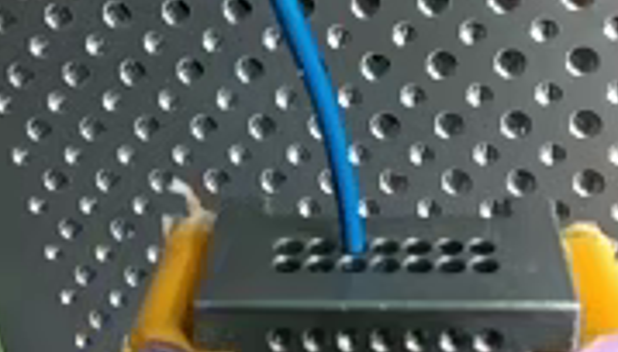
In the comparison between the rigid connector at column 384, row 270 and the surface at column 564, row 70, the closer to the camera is the rigid connector at column 384, row 270.
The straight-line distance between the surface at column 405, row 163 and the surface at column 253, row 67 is 0.056m.
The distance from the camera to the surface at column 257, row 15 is 0.310m.
